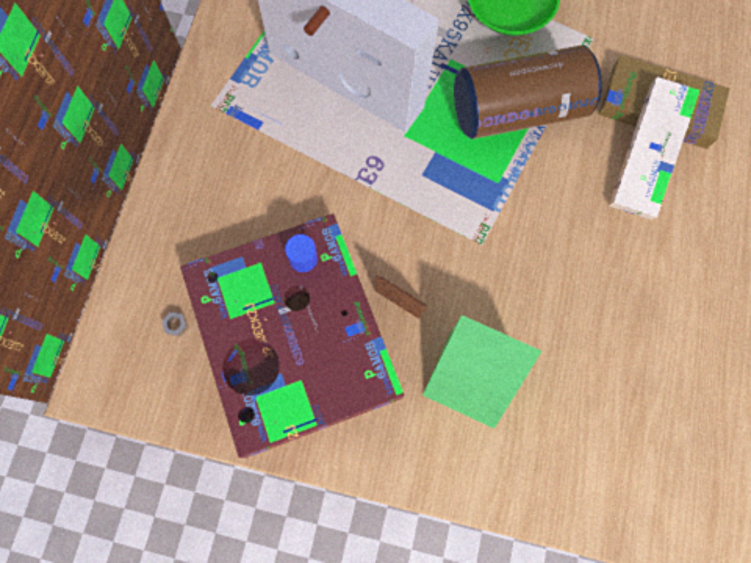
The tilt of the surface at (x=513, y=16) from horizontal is 0 deg.
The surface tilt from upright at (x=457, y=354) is 40 deg.
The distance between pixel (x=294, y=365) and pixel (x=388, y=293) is 103 millimetres.
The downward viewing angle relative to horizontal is 74 deg.
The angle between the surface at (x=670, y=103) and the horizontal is 12 deg.
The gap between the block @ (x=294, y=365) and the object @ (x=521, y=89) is 149 millimetres.
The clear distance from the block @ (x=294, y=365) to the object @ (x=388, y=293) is 12 millimetres.
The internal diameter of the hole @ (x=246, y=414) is 14 millimetres.
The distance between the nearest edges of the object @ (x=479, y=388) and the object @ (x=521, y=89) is 183 millimetres.
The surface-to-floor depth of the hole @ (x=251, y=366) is 28 millimetres.
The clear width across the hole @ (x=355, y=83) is 36 millimetres.
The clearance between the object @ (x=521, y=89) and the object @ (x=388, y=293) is 157 millimetres.
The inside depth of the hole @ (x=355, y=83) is 3 millimetres.
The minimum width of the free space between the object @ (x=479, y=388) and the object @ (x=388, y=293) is 30 millimetres.
